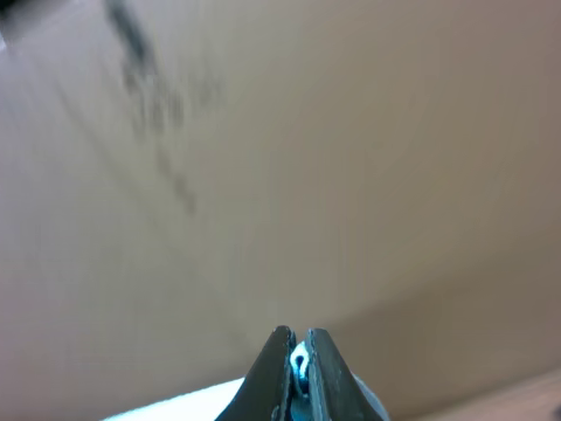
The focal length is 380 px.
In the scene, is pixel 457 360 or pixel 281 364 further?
pixel 457 360

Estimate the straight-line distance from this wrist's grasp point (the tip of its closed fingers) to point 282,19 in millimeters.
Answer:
350

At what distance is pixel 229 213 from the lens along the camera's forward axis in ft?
1.511

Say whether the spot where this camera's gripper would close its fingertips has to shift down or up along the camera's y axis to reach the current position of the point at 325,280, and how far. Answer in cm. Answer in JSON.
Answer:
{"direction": "down", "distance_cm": 5.9}

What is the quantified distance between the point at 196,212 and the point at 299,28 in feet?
0.764

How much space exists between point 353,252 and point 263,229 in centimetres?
12.2

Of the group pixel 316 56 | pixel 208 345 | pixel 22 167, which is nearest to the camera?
pixel 316 56

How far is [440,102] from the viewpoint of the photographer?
40.8cm

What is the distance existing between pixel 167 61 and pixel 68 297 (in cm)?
32.9

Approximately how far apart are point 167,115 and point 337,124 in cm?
18.2

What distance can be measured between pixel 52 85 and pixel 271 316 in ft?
1.241

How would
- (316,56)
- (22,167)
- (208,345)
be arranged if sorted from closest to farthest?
1. (316,56)
2. (22,167)
3. (208,345)

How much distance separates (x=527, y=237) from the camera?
0.495 m

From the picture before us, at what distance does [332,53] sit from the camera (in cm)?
38.2

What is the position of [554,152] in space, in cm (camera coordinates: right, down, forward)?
(33.4, -7.0, 44.1)

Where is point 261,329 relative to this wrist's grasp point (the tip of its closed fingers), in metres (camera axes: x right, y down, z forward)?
(-0.031, 0.135, 0.450)

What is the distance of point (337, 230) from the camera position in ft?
1.567

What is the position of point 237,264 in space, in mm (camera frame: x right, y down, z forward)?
(-54, 70, 494)

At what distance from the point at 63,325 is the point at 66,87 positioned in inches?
12.46

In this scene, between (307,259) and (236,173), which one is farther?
(307,259)

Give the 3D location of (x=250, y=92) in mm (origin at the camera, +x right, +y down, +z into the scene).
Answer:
(-30, -123, 398)

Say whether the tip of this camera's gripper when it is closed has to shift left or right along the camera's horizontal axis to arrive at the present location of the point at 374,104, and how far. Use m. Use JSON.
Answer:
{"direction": "right", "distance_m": 0.098}

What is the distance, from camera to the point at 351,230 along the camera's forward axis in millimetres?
478

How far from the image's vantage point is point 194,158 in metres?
0.427

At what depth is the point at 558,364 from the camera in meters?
0.613

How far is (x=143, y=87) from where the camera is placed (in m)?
0.391
